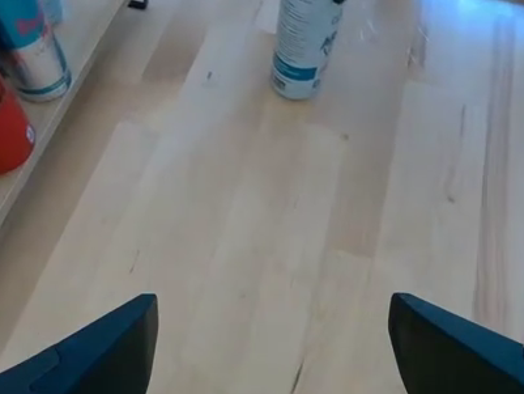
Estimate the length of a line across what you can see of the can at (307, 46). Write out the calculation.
Real size ~ 5.1 cm
Edge pixels: (276, 42), (329, 50)
Size in the image = sqrt((329 - 276)**2 + (50 - 42)**2) = 54 px
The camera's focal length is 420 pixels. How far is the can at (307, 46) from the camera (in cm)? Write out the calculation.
Distance from the camera = focal length * real size / size in the image = 420 * 5.1 / 54 = 39.7 cm
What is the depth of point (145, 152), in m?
0.427
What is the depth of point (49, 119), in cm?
38.5
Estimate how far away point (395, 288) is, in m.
0.380
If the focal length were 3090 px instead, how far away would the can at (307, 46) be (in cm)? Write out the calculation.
Distance from the camera = focal length * real size / size in the image = 3090 * 5.1 / 54 = 291.8 cm
